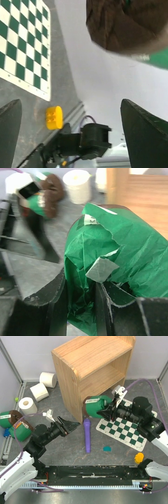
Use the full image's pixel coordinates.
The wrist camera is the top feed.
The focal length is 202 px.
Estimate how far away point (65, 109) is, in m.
0.699
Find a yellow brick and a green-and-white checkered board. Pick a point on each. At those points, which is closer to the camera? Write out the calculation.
Yellow brick: at (54, 117), depth ≈ 55.1 cm
Green-and-white checkered board: at (8, 27), depth ≈ 46.7 cm
Compare the depths: 46.7 < 55.1
Answer: green-and-white checkered board
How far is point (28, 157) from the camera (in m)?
0.457
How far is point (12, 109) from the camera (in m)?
0.123
